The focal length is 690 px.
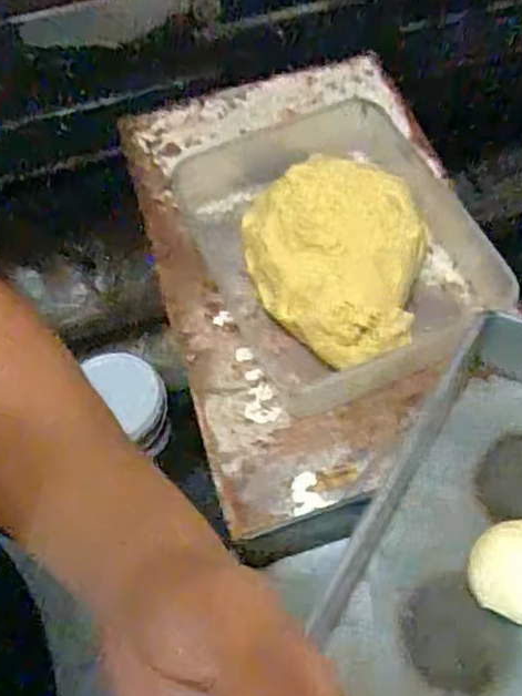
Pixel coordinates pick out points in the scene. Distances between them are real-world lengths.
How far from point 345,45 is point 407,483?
75.4cm

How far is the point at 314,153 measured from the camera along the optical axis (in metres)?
0.926

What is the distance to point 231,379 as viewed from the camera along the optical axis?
781 mm

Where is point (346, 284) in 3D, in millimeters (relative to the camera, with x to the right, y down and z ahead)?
(93, -67, 742)

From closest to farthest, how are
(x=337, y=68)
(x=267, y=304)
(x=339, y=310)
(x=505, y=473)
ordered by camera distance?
(x=505, y=473) < (x=339, y=310) < (x=267, y=304) < (x=337, y=68)

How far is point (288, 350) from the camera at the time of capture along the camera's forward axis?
2.515 feet

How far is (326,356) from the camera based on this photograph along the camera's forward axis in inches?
29.02

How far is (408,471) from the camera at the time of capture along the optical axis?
494mm

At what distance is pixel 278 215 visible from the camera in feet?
2.631

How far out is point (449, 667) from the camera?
0.416 meters

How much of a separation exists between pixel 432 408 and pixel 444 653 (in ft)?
0.587

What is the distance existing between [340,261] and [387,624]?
428mm

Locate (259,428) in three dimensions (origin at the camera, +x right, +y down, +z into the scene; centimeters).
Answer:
(0.0, 8.8, 74.2)

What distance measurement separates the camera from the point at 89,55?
3.627 feet

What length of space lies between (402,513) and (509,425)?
0.352 ft

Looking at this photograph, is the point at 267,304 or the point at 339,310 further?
the point at 267,304

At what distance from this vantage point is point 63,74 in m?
1.104

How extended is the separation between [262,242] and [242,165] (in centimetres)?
22.5

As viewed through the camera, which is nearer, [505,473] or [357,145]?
[505,473]

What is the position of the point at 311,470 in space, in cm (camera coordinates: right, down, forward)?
(5.5, 12.9, 71.2)

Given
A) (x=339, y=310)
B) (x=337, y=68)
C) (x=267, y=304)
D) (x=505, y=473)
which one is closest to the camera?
(x=505, y=473)

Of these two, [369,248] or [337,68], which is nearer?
[369,248]

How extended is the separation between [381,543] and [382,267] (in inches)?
15.01
